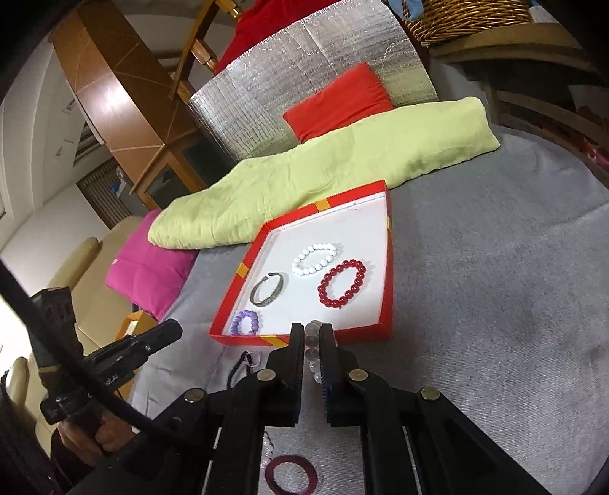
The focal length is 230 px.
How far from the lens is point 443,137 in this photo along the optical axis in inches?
11.81

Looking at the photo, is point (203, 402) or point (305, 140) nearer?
point (203, 402)

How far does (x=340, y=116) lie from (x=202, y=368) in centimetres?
86.8

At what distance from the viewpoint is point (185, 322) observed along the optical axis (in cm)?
45.3

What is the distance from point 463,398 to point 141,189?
4.659 ft

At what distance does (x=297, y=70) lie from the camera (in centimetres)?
68.4

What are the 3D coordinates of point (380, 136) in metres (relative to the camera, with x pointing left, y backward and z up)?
(-0.137, -0.383, 0.253)

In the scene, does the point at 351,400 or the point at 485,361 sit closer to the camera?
the point at 351,400

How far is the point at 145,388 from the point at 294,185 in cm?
55.2

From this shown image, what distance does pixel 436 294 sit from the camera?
0.21 metres

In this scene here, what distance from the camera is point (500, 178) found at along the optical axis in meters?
0.25

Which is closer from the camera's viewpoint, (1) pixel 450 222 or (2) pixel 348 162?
(1) pixel 450 222

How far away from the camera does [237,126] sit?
0.90 meters

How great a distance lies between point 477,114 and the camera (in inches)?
10.01

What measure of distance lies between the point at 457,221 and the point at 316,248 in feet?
0.68

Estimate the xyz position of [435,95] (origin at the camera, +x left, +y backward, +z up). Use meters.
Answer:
(-0.488, -0.614, 0.667)

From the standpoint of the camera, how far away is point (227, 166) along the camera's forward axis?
3.499 feet

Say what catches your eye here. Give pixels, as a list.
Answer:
- clear bead bracelet [312,344]
